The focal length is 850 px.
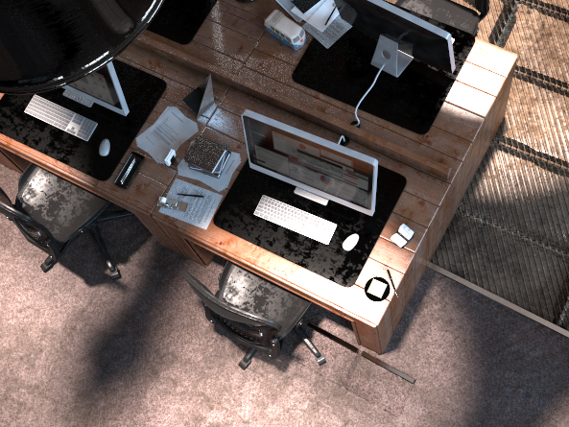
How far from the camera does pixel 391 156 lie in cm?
457

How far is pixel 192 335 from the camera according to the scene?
5.14 m

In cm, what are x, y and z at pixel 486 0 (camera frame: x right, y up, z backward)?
(119, 125, -497)

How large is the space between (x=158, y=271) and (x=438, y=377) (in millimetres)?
1824

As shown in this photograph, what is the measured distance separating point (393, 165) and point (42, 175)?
2087 mm

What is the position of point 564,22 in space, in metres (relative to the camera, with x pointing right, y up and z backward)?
(1.85, 1.26, -5.54)

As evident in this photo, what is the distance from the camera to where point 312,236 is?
445 cm

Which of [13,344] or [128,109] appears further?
[13,344]

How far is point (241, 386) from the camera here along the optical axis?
4994mm

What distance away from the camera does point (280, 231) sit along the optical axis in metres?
4.50

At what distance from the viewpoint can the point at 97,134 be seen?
486cm

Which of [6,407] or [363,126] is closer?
[363,126]

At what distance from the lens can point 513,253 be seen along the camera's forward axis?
5043 mm

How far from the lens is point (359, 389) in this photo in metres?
4.87

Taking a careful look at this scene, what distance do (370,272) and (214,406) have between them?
4.36 ft

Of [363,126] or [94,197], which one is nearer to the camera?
[363,126]

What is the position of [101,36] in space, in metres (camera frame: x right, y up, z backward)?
(-0.29, 0.28, -1.36)

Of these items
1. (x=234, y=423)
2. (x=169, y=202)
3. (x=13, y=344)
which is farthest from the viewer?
(x=13, y=344)

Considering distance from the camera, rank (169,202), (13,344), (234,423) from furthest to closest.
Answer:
(13,344) → (234,423) → (169,202)

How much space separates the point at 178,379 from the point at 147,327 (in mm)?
383

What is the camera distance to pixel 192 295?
5.23 m

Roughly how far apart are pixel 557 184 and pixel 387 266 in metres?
1.47

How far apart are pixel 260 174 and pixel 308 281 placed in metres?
0.67
